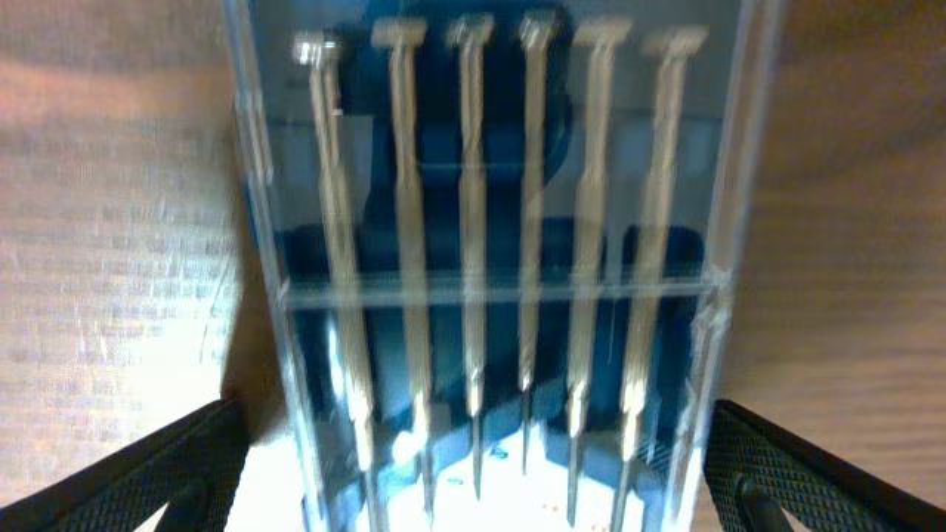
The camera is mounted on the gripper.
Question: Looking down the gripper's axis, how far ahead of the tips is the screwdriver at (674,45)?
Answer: 1.2 cm

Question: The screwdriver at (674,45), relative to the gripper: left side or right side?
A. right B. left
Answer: A. right

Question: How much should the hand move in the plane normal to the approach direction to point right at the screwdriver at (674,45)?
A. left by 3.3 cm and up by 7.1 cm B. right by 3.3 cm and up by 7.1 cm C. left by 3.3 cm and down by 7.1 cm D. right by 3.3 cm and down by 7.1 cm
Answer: B. right by 3.3 cm and up by 7.1 cm

